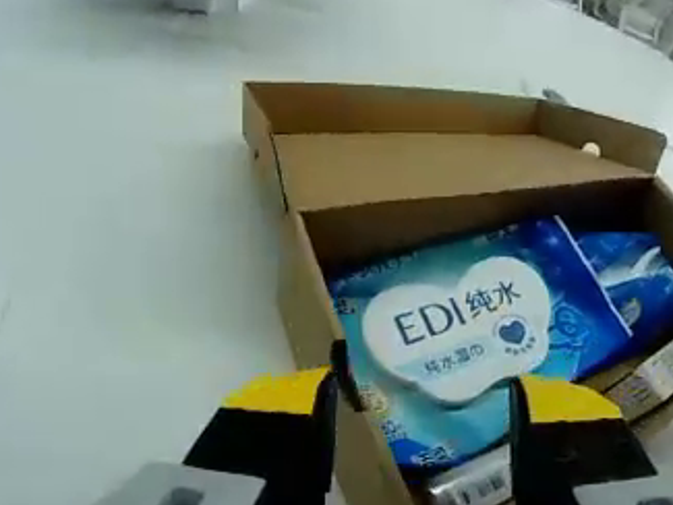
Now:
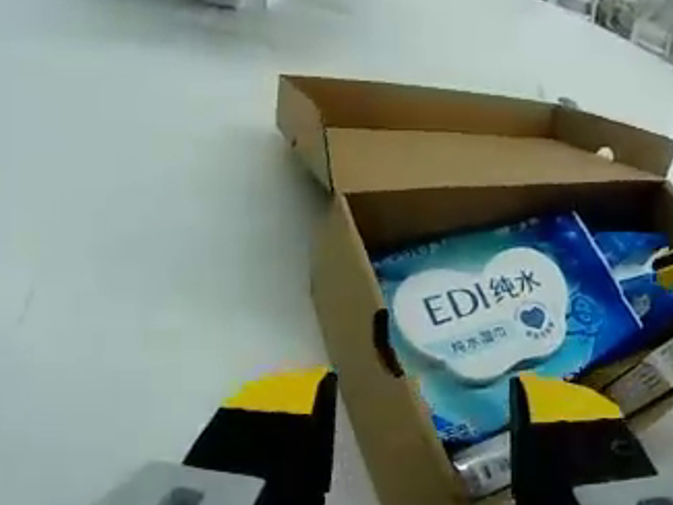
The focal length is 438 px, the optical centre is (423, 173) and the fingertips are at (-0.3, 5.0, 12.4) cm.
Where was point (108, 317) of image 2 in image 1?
[79, 336]
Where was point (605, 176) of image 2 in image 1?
[590, 176]
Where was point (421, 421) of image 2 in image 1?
[384, 455]
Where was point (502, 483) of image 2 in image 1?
out of view
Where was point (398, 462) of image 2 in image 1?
[369, 491]
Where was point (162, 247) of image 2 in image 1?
[129, 265]
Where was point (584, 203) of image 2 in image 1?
[567, 206]
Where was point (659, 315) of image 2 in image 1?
[649, 322]
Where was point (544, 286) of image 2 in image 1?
[525, 297]
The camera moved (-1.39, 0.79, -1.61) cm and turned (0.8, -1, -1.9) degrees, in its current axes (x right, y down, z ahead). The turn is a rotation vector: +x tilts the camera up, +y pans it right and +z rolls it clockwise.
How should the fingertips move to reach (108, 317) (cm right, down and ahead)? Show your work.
In image 1: (79, 336)
Lens distortion: too large to triangulate
Estimated depth ≈ 19.0 cm
Right of the camera ≈ -17.8 cm
Down from the camera ≈ 8.2 cm
From the fingertips = (right, down, depth) − fingertips = (-17.8, 8.2, 19.0) − (-0.3, 5.0, 12.4) = (-17.5, 3.2, 6.6) cm
Would closing now pinch that exact spot? no
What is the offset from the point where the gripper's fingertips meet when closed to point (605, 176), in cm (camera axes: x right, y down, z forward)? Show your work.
In image 1: (590, 176)
Lens distortion: small
With the camera's turn undone = (590, 176) rotated by (-0.8, 1, 1.9) degrees = (599, 188)
Parallax in y = 188 − 176 = 12 px
Pixels from centre = 188 − 173 = 15 px
Depth = (focal length × move down − pixels from centre × move ahead) / parallax = (438 × 0.79 − 15 × (-1.61)) / 12 = (346.02 − (-24.15)) / 12 = 370.17 / 12 = 30.8 cm
Right of the camera ≈ 13.7 cm
Down from the camera ≈ 0.3 cm
From the fingertips = (right, down, depth) − fingertips = (13.7, 0.3, 30.8) − (-0.3, 5.0, 12.4) = (14.0, -4.7, 18.4) cm
Would closing now pinch that exact spot? no
